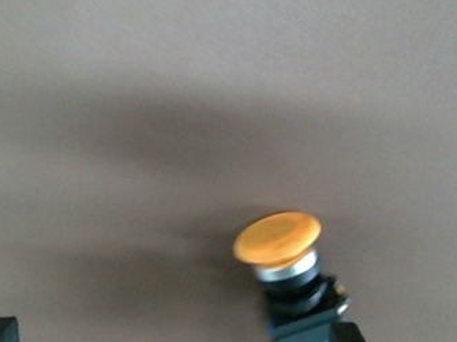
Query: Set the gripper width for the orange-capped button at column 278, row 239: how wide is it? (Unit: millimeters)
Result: 36 mm.
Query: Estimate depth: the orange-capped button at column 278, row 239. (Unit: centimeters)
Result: 23 cm.
